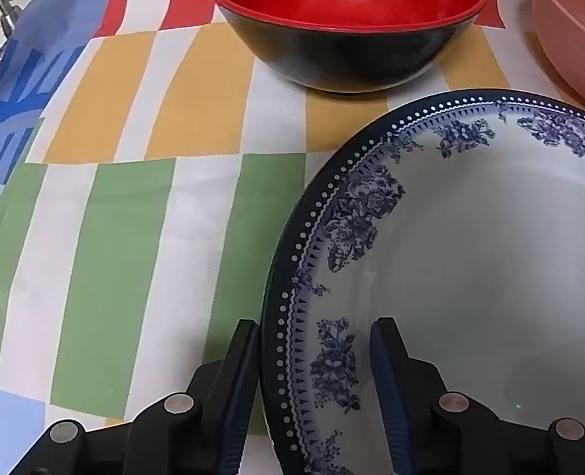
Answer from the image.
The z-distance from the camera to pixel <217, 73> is 19.6 centimetres.
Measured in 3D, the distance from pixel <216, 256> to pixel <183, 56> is 13.1 centimetres.
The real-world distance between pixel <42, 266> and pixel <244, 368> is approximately 11.6 centimetres.
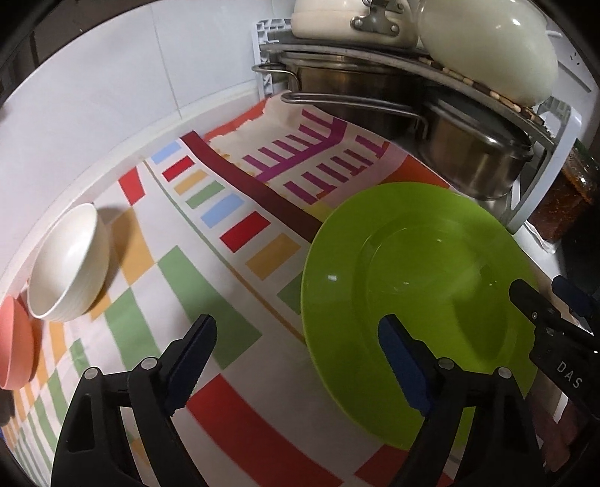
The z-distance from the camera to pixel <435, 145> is 20.5 centimetres.
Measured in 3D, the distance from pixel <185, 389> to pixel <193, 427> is 7.9 centimetres.
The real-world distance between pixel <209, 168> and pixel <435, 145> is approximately 26.4 centimetres.
